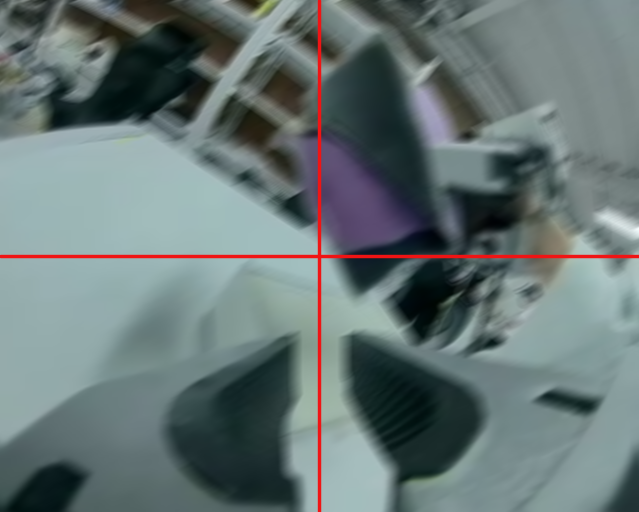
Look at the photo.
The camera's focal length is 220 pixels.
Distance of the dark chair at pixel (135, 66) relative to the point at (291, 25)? 1.56 meters.
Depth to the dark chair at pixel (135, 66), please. 0.59 meters.
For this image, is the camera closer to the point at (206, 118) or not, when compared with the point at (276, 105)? Yes.
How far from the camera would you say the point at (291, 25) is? 1.37 meters.
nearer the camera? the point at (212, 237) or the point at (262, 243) The point at (212, 237).
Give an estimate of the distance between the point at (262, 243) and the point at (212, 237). 0.11 meters.
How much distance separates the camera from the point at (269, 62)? 1.52 meters.
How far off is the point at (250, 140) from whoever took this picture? 1.90 meters.
